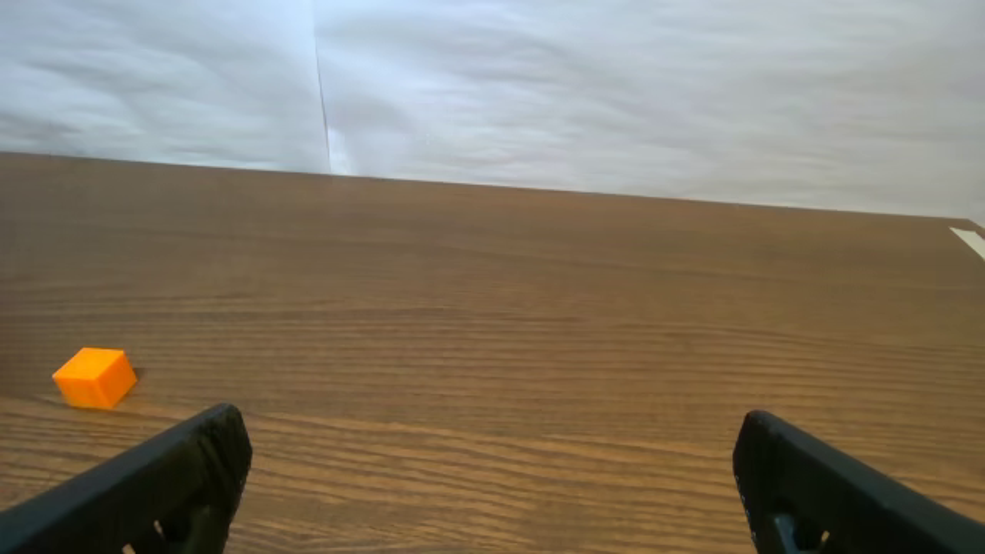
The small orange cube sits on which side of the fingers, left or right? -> left
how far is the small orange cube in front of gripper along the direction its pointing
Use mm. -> 160
